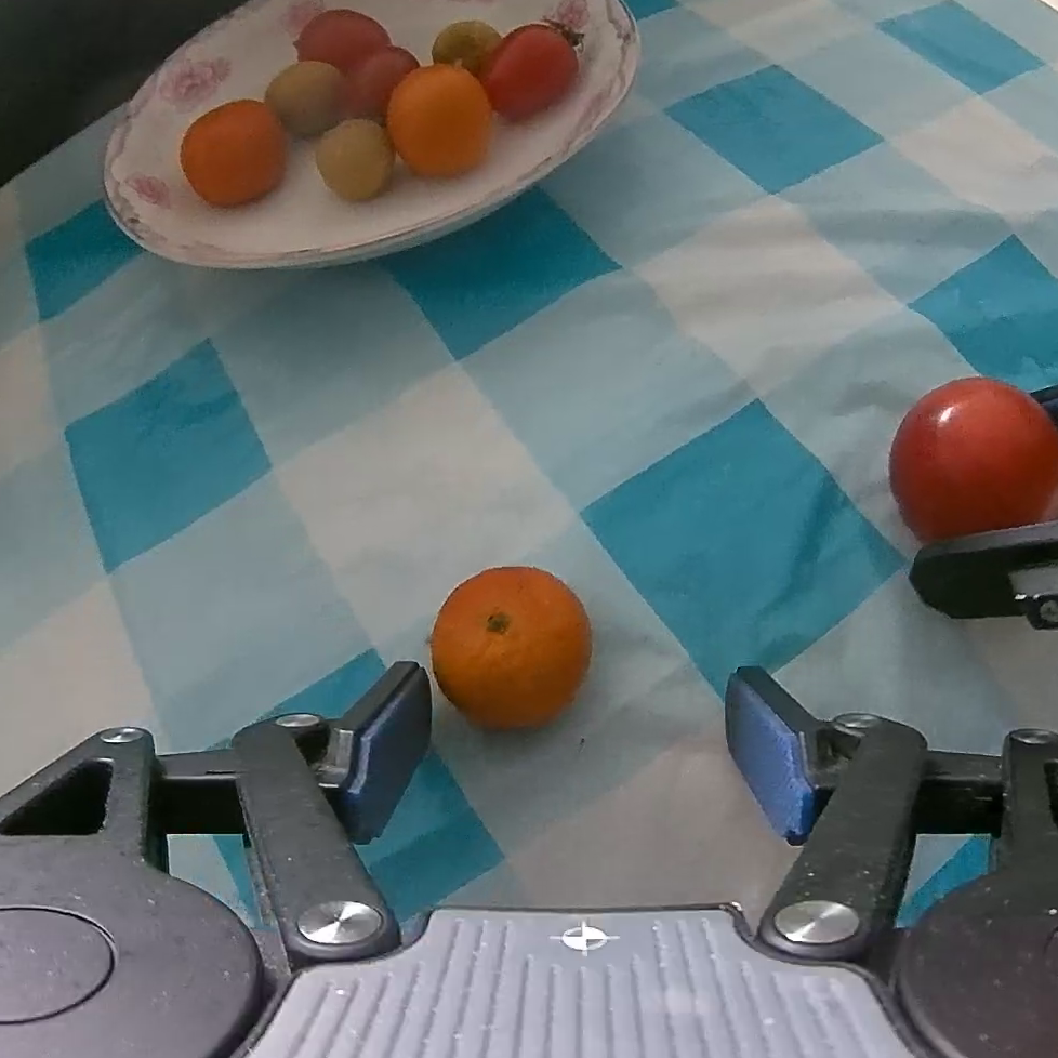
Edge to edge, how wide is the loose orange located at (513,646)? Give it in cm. About 3cm
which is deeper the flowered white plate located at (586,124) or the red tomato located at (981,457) The flowered white plate
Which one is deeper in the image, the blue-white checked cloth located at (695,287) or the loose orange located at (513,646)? The blue-white checked cloth
